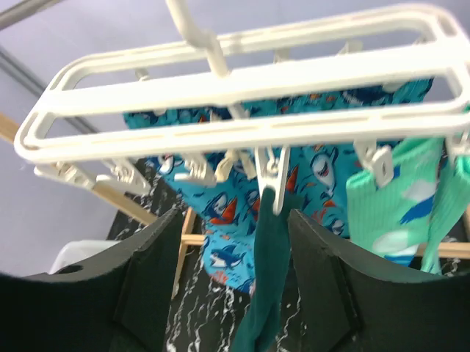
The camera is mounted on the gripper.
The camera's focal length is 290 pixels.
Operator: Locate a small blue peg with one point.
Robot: can't see any small blue peg
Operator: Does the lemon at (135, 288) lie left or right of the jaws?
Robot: not in view
